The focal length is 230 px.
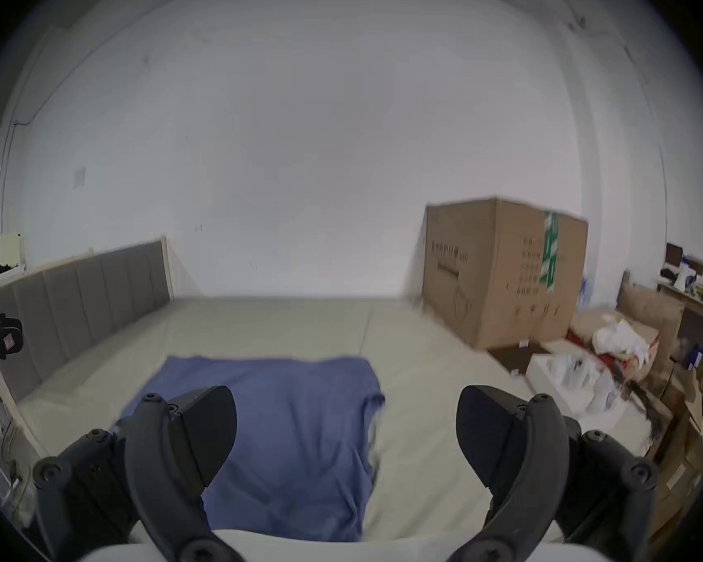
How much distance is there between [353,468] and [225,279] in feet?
3.82

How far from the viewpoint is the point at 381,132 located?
103.9 centimetres

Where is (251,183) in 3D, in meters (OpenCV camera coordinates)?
(-0.511, -0.504, 1.064)

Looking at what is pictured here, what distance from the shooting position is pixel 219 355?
0.63 meters

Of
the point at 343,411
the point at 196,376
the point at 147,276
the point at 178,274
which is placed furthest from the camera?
the point at 178,274

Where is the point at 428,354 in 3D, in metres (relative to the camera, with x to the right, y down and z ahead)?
(0.245, 0.231, 0.690)

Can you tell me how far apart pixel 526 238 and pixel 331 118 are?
103.9 centimetres

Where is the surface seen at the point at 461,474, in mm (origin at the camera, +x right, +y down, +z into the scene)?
(196, 333, 281)

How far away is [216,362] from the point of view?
59.0cm

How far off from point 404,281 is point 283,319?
0.67 m

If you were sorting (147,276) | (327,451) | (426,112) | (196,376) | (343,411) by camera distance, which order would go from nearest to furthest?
1. (327,451)
2. (343,411)
3. (196,376)
4. (147,276)
5. (426,112)

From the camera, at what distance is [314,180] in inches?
42.76

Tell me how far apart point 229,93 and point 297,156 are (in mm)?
613

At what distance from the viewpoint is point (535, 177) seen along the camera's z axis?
3.675 feet

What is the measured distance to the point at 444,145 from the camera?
1.07 m

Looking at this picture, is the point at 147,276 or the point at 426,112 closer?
the point at 147,276

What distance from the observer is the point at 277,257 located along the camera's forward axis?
1.17 metres

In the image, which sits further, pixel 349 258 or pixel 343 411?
pixel 349 258

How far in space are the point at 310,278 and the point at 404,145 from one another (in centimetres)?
86.0

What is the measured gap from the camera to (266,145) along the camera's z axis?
3.342ft

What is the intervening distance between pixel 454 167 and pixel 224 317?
4.556 ft

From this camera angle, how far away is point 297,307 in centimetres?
108.3

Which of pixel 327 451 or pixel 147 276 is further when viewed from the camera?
pixel 147 276
